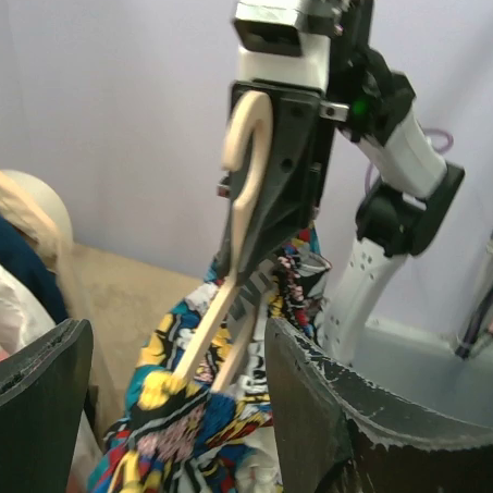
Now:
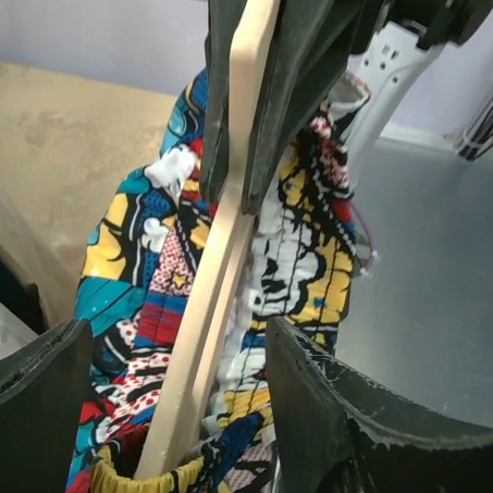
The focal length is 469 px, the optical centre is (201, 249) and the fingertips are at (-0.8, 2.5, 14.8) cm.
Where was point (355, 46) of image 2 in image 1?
[301, 223]
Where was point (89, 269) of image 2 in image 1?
[141, 362]
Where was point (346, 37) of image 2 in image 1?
[295, 218]
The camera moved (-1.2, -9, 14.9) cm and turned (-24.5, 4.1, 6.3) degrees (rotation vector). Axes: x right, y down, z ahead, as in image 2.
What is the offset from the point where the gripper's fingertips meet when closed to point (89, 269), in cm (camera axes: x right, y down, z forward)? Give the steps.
Same point in image 1: (141, 362)
Lens distortion: small
Corrected for the turn = (141, 362) rotated by (24.5, -4.1, -6.3) degrees = (109, 167)
Disparity in y = 167 - 269 = -102 px
Pixels from centre = 167 - 249 = -82 px
Depth = (focal length * move down - pixels from centre * move ahead) / disparity = (469 * (-9) - (-82) * 14.9) / (-102) = (-4221 - (-1221.8)) / (-102) = -2999.2 / (-102) = 29.4 cm
Right of the camera = (x - centre x) * depth / focal length = (89 - 201) * 29.4 / 469 = -7.0 cm
Down from the camera = (y - centre y) * depth / focal length = (269 - 249) * 29.4 / 469 = 1.3 cm
Offset = (right, down, depth) - fingertips = (-7.0, 1.3, 29.4) - (-0.8, 2.5, 14.8) = (-6.2, -1.2, 14.6) cm
Would closing now pinch that exact spot? no
